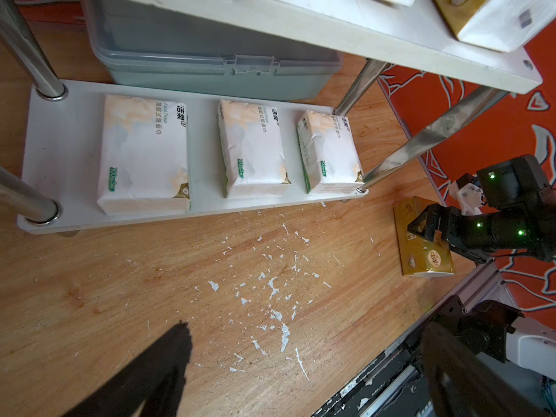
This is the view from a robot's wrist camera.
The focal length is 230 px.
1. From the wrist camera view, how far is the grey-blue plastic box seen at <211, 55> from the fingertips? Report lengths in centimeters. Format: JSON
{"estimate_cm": 40.7}
